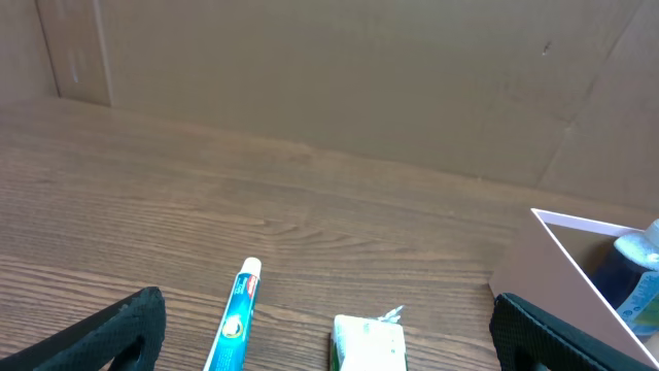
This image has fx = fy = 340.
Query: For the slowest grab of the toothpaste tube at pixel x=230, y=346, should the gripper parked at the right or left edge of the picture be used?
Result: Right.
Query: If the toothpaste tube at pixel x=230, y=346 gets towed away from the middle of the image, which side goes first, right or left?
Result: Left.
